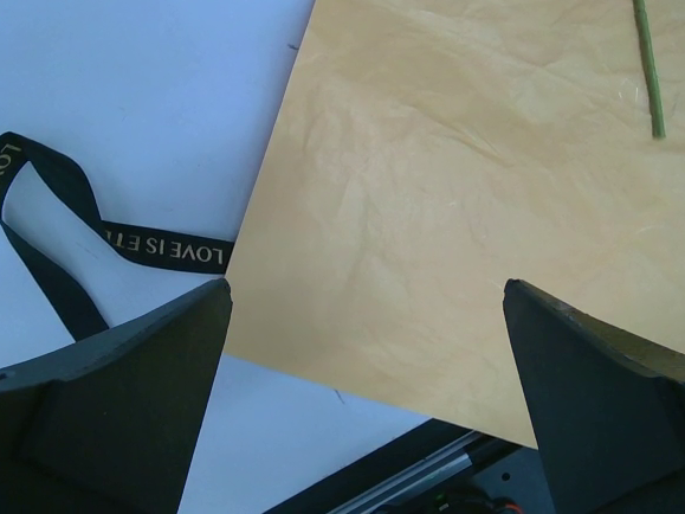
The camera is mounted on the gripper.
Laterally, the black ribbon lies away from the gripper tips by 13.9 cm left.
Relative to the camera, the black ribbon sits at a depth of 29.1 cm.
